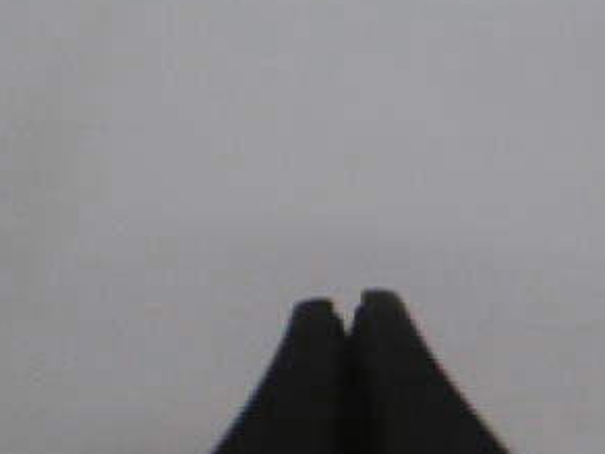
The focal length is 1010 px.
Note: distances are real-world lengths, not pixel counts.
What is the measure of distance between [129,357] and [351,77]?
0.088 m

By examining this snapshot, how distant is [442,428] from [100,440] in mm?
183

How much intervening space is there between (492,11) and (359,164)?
0.052 meters

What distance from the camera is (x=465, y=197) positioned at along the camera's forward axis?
24.6 centimetres

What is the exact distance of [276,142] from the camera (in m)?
0.259

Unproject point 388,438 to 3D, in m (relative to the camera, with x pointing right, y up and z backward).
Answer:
(0.007, -0.017, -0.086)

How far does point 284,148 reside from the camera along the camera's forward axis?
258mm

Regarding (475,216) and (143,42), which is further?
(143,42)

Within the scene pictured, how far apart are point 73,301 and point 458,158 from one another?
0.339ft

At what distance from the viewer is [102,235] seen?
0.869 feet

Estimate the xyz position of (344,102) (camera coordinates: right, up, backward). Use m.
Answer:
(0.011, 0.032, -0.256)

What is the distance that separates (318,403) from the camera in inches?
3.59

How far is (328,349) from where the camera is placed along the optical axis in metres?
0.101

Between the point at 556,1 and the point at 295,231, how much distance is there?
0.286ft

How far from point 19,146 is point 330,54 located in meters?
0.087

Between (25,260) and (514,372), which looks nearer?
(514,372)

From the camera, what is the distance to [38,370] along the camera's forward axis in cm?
26.3

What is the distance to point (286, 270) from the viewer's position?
253mm

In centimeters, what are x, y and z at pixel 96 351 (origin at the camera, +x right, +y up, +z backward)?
(-5.1, -3.0, -26.0)

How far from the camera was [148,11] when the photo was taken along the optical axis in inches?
10.74
